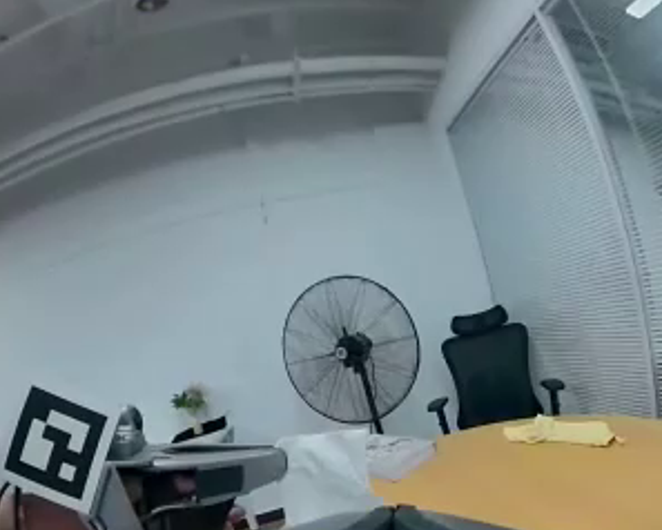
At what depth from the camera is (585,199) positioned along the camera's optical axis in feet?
3.937

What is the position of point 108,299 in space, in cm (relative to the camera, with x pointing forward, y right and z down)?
(215.2, -151.1, 17.5)

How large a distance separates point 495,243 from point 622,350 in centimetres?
101.6

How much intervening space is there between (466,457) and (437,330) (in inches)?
55.73

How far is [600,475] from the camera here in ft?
1.366

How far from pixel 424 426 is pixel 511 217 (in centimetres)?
140.1

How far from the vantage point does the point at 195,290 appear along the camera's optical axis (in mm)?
2181

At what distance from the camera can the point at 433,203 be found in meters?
2.300

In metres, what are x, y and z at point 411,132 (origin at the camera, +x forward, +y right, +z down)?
(2.480, 0.570, -1.016)

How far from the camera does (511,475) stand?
54.0 cm

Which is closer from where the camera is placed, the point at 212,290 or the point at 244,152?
the point at 212,290

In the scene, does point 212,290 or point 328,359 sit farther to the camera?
point 212,290

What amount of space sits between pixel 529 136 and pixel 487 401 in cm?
142.5

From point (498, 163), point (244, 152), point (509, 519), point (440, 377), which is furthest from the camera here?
point (244, 152)

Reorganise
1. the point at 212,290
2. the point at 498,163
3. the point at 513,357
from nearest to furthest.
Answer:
the point at 513,357 < the point at 498,163 < the point at 212,290

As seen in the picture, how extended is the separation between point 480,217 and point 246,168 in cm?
160.6

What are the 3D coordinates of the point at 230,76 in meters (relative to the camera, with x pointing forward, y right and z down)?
(1.938, -0.605, -1.106)

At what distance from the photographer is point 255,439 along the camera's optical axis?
1967 mm

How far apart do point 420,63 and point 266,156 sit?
1199 millimetres

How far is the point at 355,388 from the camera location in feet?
5.590

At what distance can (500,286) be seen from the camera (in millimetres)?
1906

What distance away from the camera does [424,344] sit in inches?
80.69

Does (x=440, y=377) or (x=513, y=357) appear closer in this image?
(x=513, y=357)
